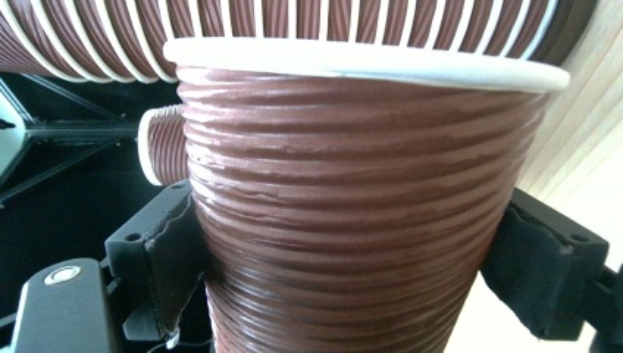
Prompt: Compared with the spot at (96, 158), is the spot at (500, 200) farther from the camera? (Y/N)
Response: N.

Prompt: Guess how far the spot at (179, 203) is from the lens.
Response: 7.9cm.

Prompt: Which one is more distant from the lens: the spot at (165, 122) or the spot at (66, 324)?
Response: The spot at (165, 122).

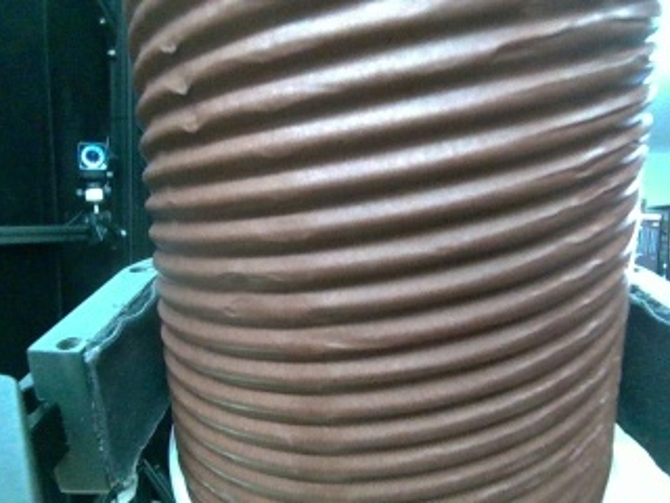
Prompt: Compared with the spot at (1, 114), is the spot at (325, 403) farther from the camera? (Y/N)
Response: N.

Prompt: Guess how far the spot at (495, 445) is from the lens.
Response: 5.5cm.

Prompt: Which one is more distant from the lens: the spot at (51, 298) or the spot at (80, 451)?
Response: The spot at (51, 298).

